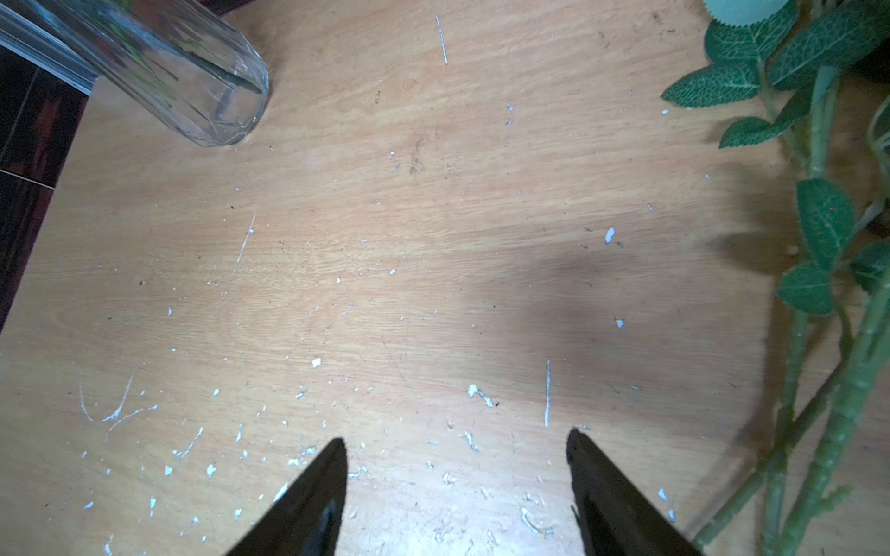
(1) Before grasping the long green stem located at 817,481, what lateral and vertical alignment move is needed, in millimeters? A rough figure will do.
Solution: Jog 129 mm to the right and 23 mm down.
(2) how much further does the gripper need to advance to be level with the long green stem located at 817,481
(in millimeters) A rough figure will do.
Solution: Estimated 6 mm.
